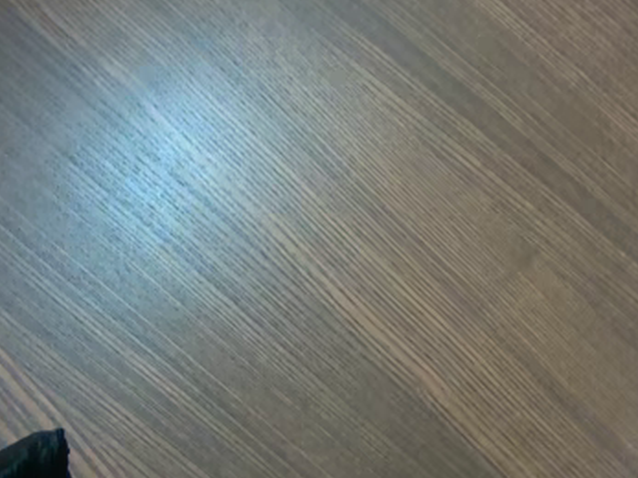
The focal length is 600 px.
distance camera to point (495, 394)	299 millimeters
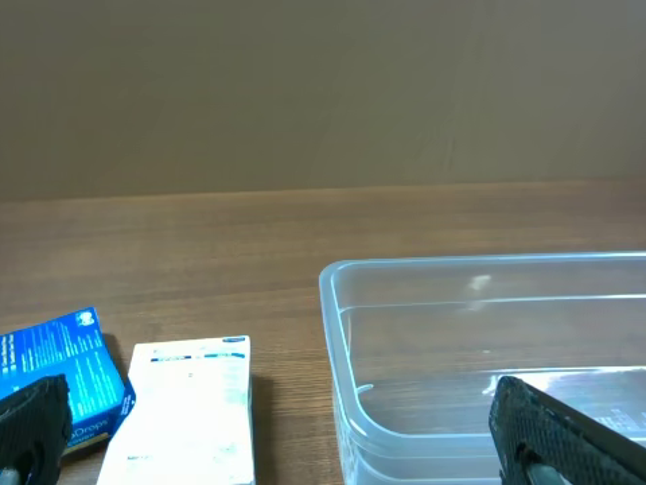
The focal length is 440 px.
distance camera to point (353, 19)	514 millimeters
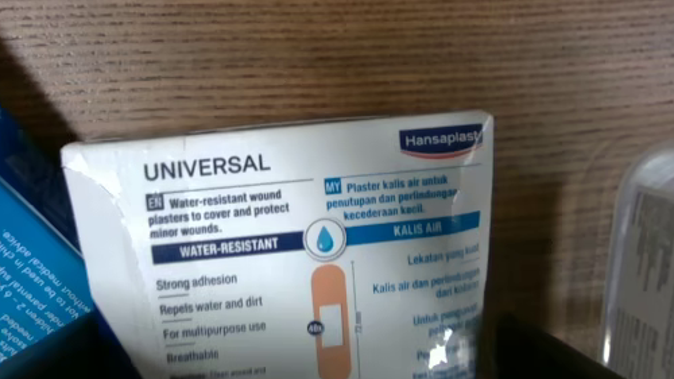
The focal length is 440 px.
distance camera to point (368, 232)	82 millimeters
